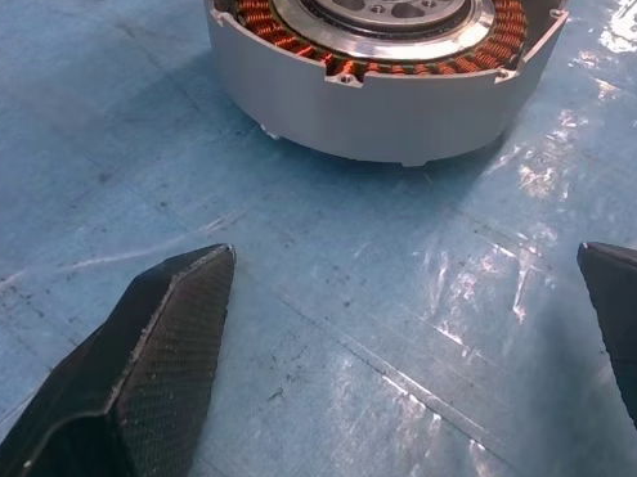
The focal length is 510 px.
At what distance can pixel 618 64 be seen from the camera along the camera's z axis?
16.5 cm

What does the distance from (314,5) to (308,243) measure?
2.40 inches

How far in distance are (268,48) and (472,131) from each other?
0.051m

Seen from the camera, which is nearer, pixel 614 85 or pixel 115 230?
pixel 115 230

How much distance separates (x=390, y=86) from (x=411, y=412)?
6.5 cm

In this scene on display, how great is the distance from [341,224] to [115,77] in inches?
3.28

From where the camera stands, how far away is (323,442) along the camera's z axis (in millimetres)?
94

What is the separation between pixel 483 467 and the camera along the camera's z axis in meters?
0.092

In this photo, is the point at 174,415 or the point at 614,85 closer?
the point at 174,415

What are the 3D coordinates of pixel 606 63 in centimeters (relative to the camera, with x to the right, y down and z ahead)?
(10.0, -6.1, 16.6)

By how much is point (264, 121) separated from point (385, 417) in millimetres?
72

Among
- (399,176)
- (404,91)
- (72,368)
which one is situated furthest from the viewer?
(399,176)

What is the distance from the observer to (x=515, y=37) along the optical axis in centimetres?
12.4

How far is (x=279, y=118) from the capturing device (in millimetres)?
118

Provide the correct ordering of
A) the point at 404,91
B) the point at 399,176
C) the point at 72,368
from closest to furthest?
the point at 72,368
the point at 404,91
the point at 399,176

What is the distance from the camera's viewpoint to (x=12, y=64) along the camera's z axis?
0.151 metres

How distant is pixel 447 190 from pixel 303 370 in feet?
0.196

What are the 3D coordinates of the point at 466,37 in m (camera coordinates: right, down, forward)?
(0.037, -0.050, 0.122)

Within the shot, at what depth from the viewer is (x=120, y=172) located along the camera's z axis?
12.9 centimetres

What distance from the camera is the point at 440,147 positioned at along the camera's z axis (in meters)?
0.117

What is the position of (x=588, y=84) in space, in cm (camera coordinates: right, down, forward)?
(8.9, -5.1, 15.8)

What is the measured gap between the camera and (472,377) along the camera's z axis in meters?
0.101
